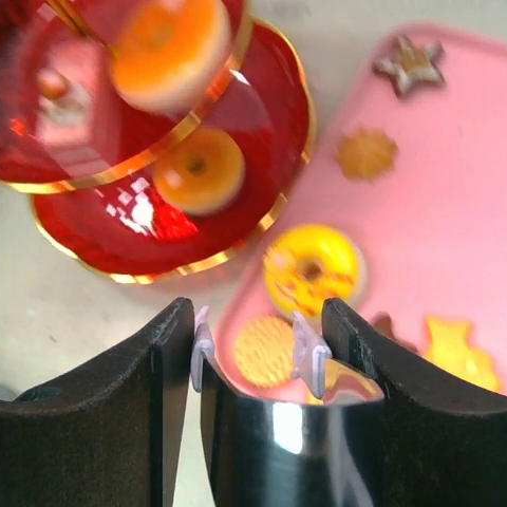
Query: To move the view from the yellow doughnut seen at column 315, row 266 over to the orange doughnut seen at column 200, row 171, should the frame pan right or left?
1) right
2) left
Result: 2)
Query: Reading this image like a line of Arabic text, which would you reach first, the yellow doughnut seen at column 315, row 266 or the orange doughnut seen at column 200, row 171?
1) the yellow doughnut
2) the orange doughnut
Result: 1)
